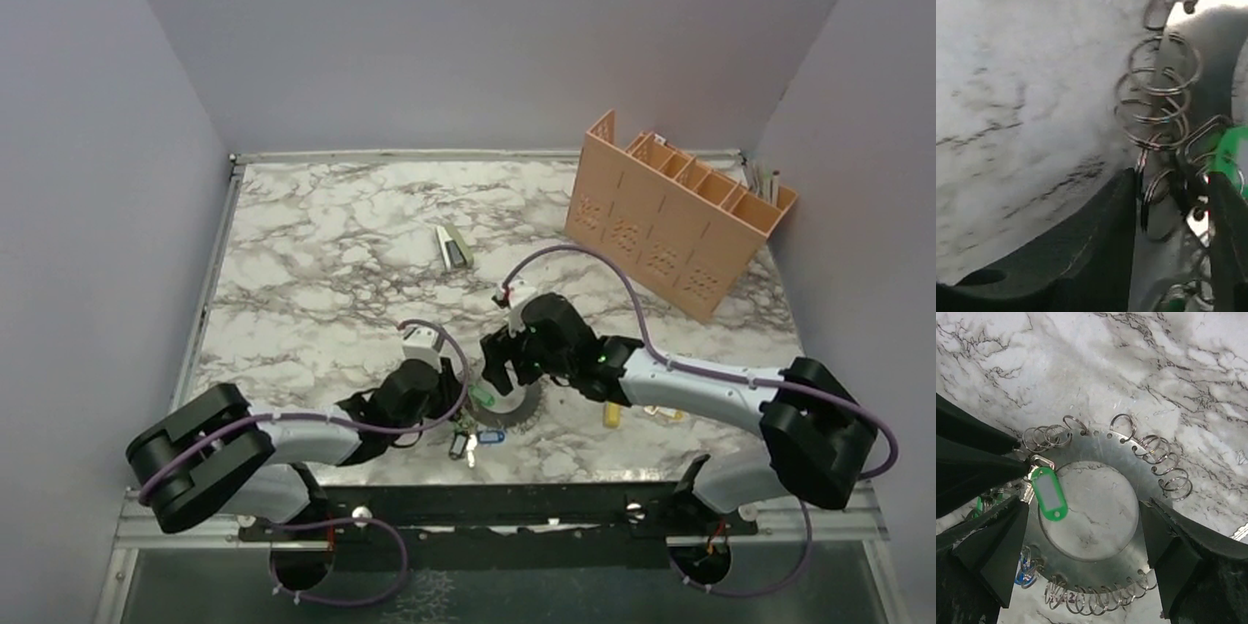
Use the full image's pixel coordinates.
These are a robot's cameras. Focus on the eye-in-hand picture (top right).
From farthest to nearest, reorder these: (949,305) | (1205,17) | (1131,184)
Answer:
(1205,17), (1131,184), (949,305)

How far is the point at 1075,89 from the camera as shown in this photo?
0.499 ft

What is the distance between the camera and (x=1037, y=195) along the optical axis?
0.492ft

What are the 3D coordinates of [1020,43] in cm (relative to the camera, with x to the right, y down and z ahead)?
(-2.0, -3.2, 14.9)

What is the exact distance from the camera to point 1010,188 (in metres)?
0.149

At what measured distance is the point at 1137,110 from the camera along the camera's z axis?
156 millimetres

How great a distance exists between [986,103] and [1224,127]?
2.85 inches

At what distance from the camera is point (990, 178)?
0.484 ft

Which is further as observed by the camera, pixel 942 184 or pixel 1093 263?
pixel 942 184

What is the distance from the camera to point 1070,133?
5.98 inches

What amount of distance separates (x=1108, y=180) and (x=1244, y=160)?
44 millimetres

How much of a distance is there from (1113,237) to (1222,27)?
88mm

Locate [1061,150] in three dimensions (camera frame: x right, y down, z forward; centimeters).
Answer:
(-0.8, -0.2, 15.1)

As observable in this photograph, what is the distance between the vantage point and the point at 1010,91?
0.487 ft

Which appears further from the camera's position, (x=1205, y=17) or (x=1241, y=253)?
(x=1205, y=17)

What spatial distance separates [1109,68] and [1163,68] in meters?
0.017

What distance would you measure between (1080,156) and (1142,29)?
0.145ft

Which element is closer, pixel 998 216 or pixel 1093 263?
pixel 1093 263

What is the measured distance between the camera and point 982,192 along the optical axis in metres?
0.147

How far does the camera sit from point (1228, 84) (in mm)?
162

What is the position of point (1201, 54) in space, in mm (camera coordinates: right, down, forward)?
(35, -33, 161)

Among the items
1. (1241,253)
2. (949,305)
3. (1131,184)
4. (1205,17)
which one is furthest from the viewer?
(1205,17)
